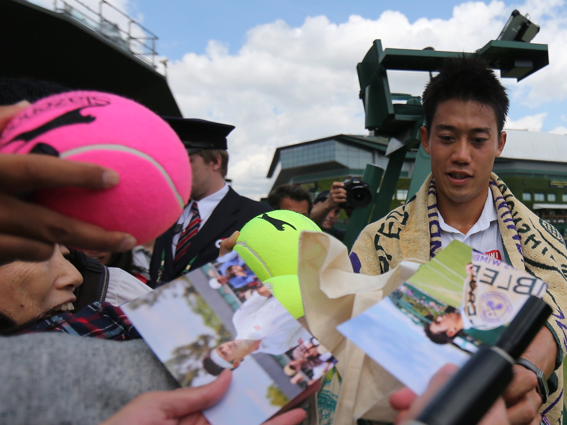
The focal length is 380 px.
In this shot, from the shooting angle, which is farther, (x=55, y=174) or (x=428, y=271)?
(x=428, y=271)

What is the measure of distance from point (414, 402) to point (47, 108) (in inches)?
31.9

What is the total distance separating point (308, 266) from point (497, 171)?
28.5 meters

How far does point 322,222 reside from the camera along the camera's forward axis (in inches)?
164

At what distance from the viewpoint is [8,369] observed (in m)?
0.62

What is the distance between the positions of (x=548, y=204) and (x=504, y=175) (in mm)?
3413

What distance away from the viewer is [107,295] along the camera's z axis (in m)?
1.45

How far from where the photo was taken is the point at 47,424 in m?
0.62

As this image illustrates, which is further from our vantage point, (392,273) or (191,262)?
(191,262)

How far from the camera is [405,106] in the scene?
387cm

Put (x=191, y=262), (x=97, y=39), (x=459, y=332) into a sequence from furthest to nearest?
(x=97, y=39), (x=191, y=262), (x=459, y=332)

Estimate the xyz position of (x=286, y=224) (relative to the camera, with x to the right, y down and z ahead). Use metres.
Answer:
(0.01, 0.04, 1.28)

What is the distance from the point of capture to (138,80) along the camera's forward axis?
12.7 meters

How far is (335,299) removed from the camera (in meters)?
0.84

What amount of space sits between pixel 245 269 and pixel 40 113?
0.49m

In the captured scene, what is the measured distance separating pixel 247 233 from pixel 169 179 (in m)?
0.55

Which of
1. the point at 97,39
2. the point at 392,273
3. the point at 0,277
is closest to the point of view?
the point at 392,273

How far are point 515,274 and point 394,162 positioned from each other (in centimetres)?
394

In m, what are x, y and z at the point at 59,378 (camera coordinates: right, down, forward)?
(-0.37, 0.28, 0.64)

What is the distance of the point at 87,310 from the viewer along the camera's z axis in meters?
0.98

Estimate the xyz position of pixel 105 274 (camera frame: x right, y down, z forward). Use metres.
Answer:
(-0.68, 0.24, 1.46)

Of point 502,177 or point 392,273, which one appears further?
point 502,177

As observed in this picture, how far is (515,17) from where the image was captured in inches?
129
